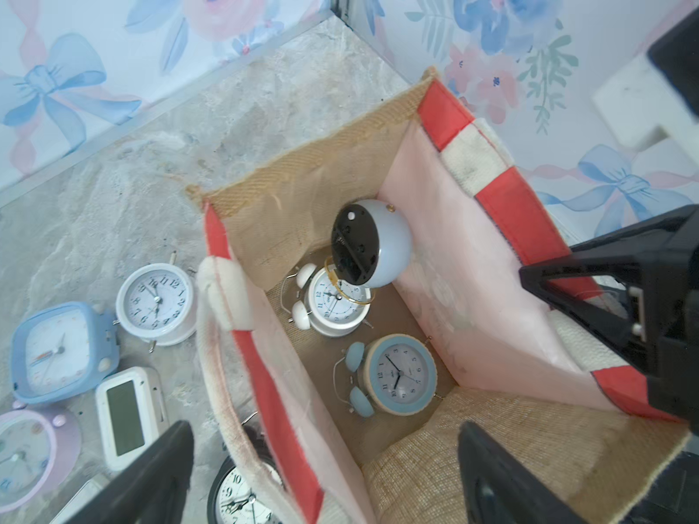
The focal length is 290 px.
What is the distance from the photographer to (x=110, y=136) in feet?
1.362

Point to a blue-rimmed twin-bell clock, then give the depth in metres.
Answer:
(402, 374), 0.336 metres

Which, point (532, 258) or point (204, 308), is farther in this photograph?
point (532, 258)

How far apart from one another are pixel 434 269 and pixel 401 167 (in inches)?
3.93

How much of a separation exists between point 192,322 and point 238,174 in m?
0.211

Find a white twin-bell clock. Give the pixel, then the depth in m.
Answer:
(338, 302), 0.352 m

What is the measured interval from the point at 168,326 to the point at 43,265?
0.203 m

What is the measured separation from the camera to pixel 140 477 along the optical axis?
0.216 feet

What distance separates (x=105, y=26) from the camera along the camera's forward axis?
0.357 metres

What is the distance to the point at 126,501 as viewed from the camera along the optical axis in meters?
0.060

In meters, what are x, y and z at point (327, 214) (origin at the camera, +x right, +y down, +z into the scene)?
(-0.025, -0.047, 0.313)

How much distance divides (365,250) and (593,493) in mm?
219

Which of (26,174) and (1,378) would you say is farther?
(26,174)

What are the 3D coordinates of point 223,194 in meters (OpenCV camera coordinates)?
(-0.072, -0.035, 0.162)

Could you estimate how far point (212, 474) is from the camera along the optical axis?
1.029 ft

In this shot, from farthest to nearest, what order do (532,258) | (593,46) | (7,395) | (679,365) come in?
1. (593,46)
2. (7,395)
3. (532,258)
4. (679,365)

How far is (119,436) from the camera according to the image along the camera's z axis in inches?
11.25

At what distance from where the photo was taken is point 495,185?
21.4 cm

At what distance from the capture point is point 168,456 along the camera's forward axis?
0.075m
